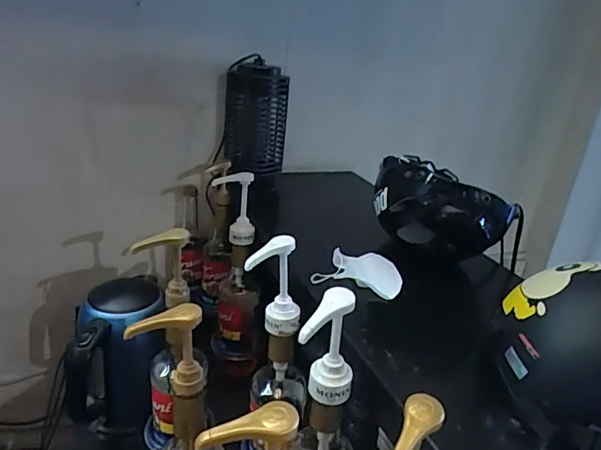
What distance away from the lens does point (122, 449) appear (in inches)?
30.08

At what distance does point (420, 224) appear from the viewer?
68.0cm

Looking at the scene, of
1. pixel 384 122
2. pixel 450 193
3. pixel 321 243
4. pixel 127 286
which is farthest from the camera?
pixel 384 122

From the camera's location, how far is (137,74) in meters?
0.91

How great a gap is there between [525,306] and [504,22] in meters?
1.05

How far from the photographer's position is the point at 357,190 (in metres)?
1.19

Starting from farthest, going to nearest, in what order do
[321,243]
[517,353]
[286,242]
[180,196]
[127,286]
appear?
1. [180,196]
2. [321,243]
3. [127,286]
4. [286,242]
5. [517,353]

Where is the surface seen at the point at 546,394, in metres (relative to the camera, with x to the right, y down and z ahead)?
(0.230, 0.158, 0.443)

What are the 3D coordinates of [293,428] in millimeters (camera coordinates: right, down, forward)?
(-5, 142, 331)

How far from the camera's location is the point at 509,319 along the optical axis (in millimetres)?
502

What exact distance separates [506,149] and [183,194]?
105.6 centimetres

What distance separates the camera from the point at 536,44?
4.310 ft

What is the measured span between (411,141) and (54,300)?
3.307ft

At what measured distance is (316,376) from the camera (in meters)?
0.49

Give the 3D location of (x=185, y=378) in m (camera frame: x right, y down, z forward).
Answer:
(-0.115, 0.154, 0.476)

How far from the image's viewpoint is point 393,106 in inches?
53.81

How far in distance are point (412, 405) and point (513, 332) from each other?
0.17m

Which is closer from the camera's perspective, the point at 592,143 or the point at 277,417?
the point at 277,417

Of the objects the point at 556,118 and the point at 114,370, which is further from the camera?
the point at 556,118

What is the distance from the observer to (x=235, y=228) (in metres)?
0.82

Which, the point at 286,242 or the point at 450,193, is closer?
the point at 286,242

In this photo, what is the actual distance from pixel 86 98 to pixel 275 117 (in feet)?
1.42

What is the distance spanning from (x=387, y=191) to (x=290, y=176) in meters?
0.42
